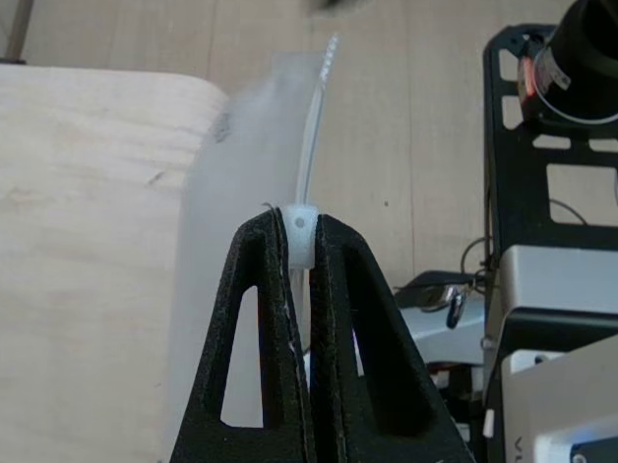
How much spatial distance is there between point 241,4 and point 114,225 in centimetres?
113.6

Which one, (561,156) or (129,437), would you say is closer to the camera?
(129,437)

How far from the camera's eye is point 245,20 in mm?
1348

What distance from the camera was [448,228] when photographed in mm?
1232

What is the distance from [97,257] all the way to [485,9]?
132.2 cm

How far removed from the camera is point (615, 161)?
0.575m

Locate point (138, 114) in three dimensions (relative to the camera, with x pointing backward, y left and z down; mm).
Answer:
(-359, 98, -67)

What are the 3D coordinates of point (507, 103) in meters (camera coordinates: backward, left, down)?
(-0.593, -0.174, -0.113)

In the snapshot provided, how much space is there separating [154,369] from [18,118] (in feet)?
0.532

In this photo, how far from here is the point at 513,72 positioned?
61.6 centimetres

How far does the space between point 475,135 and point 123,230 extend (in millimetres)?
1095

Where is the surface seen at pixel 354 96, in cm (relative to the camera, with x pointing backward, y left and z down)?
(-131.0, -8.7, -27.0)

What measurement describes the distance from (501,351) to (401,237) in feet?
2.284

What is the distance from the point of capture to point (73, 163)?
1.120 ft

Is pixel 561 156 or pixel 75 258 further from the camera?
pixel 561 156

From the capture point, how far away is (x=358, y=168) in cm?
125.0

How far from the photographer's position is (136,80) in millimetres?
366

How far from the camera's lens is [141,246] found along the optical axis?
0.330m

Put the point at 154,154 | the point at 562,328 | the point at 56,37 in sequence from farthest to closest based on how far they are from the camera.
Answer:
the point at 56,37
the point at 562,328
the point at 154,154

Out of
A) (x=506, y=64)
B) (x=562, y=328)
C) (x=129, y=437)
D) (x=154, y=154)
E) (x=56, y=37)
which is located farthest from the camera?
(x=56, y=37)

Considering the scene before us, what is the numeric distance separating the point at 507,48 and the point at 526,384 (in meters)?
0.314

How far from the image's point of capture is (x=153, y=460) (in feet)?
0.977
